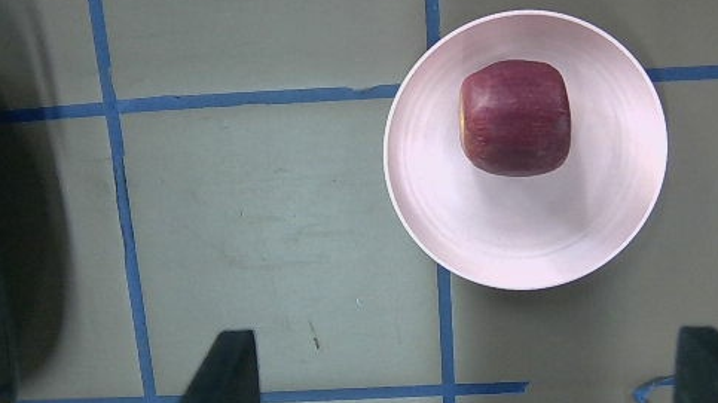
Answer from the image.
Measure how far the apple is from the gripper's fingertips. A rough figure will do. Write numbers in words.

two hundred eighty-four millimetres

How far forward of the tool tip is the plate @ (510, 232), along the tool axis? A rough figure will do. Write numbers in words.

three hundred fifty-two millimetres

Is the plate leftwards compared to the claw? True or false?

false

